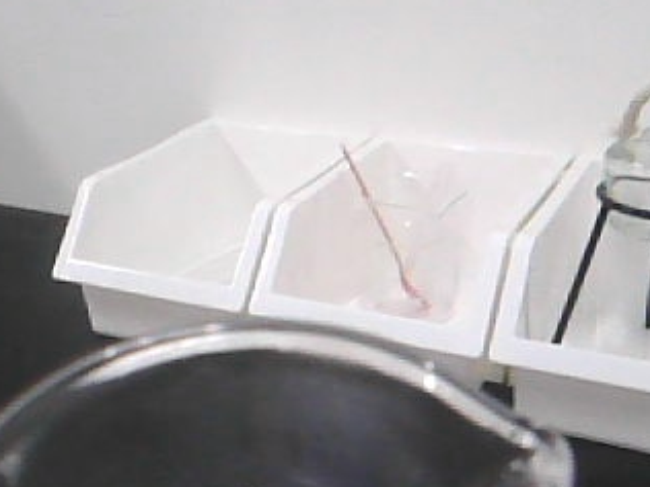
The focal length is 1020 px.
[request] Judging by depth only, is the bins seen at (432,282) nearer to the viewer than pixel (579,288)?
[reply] nope
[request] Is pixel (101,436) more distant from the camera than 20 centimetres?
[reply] nope
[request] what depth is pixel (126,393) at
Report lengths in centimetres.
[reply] 11.1
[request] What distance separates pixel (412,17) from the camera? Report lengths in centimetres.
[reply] 78.3
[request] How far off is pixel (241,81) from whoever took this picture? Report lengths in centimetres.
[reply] 86.1
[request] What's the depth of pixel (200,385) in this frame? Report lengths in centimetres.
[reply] 11.4
